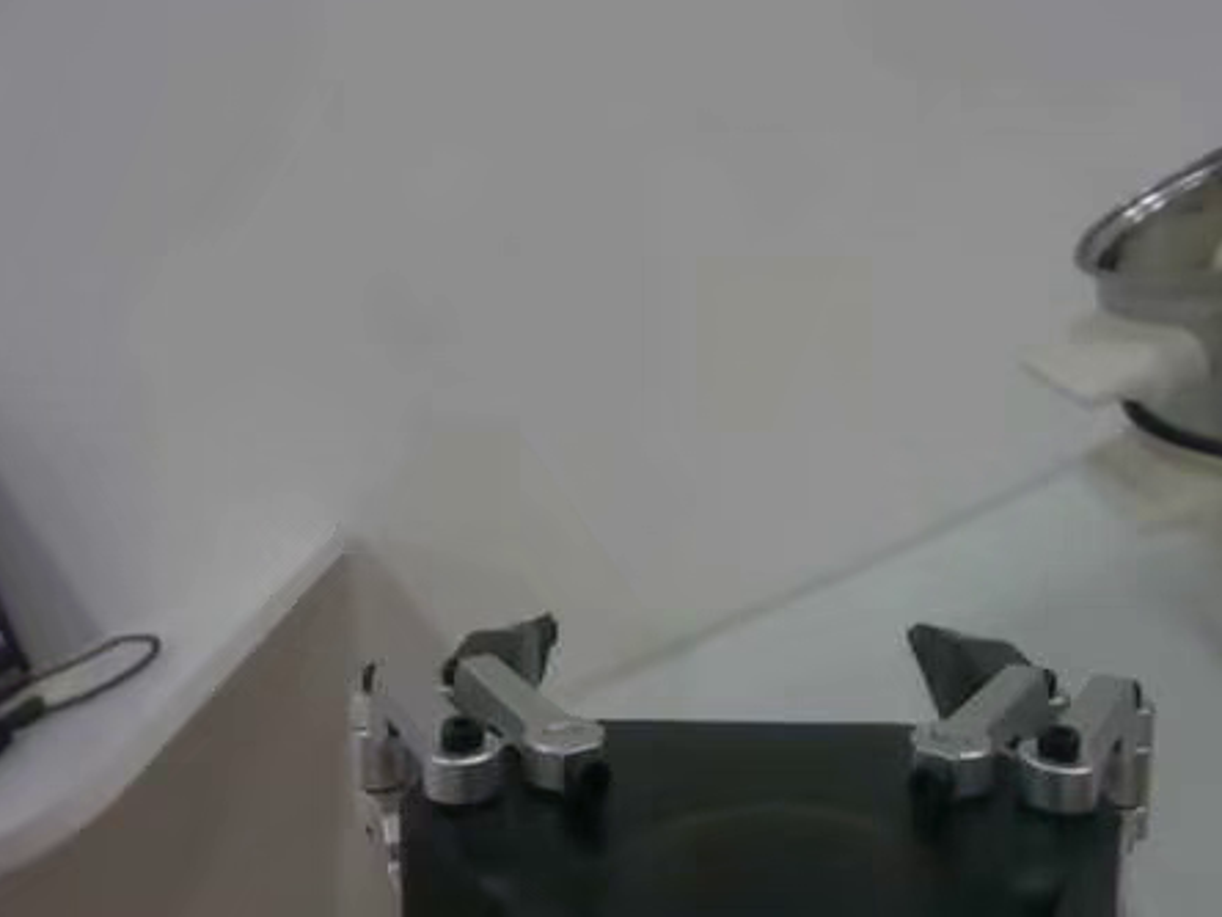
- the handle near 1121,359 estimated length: 7 centimetres.
